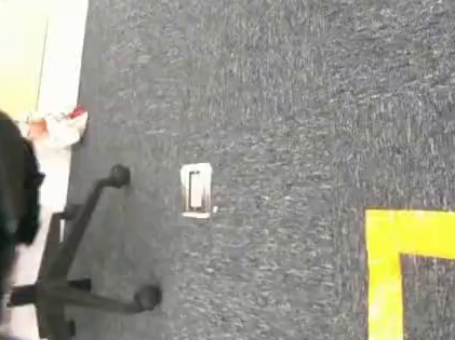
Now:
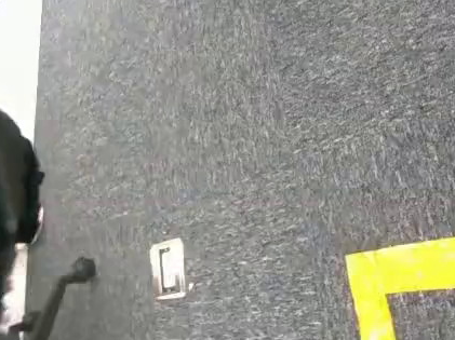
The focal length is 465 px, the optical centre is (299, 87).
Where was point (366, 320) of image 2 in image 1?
[377, 273]
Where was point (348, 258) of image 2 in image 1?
[368, 213]
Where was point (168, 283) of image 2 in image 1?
[194, 202]
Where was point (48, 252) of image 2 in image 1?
[89, 153]
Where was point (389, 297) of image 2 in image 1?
[403, 256]
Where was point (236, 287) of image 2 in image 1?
[257, 219]
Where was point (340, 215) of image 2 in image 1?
[367, 170]
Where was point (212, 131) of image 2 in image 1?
[251, 66]
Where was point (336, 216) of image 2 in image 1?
[362, 170]
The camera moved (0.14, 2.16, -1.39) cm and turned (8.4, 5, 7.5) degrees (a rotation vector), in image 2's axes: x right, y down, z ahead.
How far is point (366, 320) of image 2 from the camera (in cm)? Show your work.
Match in image 1: (377, 273)
Lens distortion: small
With the camera's turn undone = (377, 273) rotated by (-8.4, -5, -7.5) degrees = (369, 344)
Parallax in y = 344 - 320 = 24 px
Pixels from centre = 344 - 87 = 257 px
Depth = (focal length * move down - pixels from centre * move ahead) / parallax = (465 * 2.16 - 257 * (-1.39)) / 24 = (1004.4 - (-357.23)) / 24 = 1361.63 / 24 = 56.7 cm
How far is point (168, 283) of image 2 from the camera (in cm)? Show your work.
Match in image 1: (194, 202)
Lens distortion: small
With the camera's turn undone = (194, 202) rotated by (-8.4, -5, -7.5) degrees = (166, 298)
Parallax in y = 298 - 283 = 15 px
Pixels from centre = 298 - 87 = 211 px
Depth = (focal length * move down - pixels from centre * move ahead) / parallax = (465 * 2.16 - 211 * (-1.39)) / 15 = (1004.4 - (-293.29)) / 15 = 1297.69 / 15 = 86.5 cm
